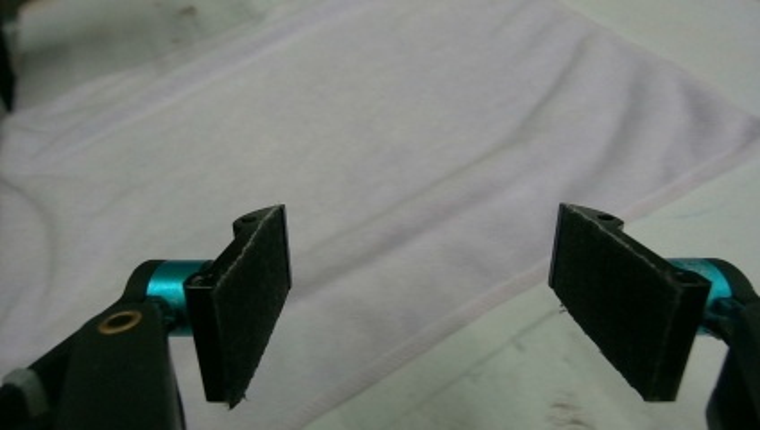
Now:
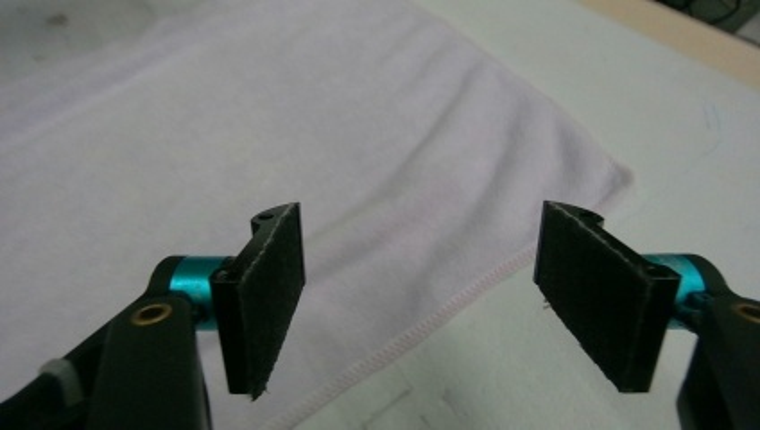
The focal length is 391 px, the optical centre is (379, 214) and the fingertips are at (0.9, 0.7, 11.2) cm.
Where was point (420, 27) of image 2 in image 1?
[528, 4]
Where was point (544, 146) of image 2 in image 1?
[669, 101]
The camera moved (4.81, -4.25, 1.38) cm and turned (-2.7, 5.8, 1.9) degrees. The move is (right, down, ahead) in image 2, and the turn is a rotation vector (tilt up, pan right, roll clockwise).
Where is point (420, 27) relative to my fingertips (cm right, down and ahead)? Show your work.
Match in image 1: (528, 4)
Lens distortion: small
With the camera's turn undone = (528, 4) rotated by (2.7, -5.8, -1.9) degrees = (480, -17)
Disparity in x = 480 − 420 = 60 px
Pixels from centre = 480 − 379 = 101 px
Depth = (focal length × move right − pixels from centre × move ahead) ÷ disparity = (391 × 4.81 − 101 × 1.38) ÷ 60 = (1880.71 − 139.38) ÷ 60 = 1741.33 ÷ 60 = 29.0 cm
Right of the camera = (x − centre x) × depth ÷ focal length = (420 − 379) × 29.0 ÷ 391 = 3.0 cm
Down from the camera = (y − centre y) × depth ÷ focal length = (27 − 214) × 29.0 ÷ 391 = -13.9 cm
Offset = (right, down, depth) − fingertips = (3.0, -13.9, 29.0) − (0.9, 0.7, 11.2) = (2.1, -14.6, 17.8) cm
Would the fingertips close on that exact spot? no
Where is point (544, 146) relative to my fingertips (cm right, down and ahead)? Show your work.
Match in image 1: (669, 101)
Lens distortion: small
With the camera's turn undone = (669, 101) rotated by (2.7, -5.8, -1.9) degrees = (612, 80)
Disparity in x = 612 − 544 = 68 px
Pixels from centre = 612 − 379 = 233 px
Depth = (focal length × move right − pixels from centre × move ahead) ÷ disparity = (391 × 4.81 − 233 × 1.38) ÷ 68 = (1880.71 − 321.54) ÷ 68 = 1559.17 ÷ 68 = 22.9 cm
Right of the camera = (x − centre x) × depth ÷ focal length = (544 − 379) × 22.9 ÷ 391 = 9.7 cm
Down from the camera = (y − centre y) × depth ÷ focal length = (146 − 214) × 22.9 ÷ 391 = -4.0 cm
Offset = (right, down, depth) − fingertips = (9.7, -4.0, 22.9) − (0.9, 0.7, 11.2) = (8.8, -4.7, 11.7) cm
Would the fingertips close on that exact spot? no
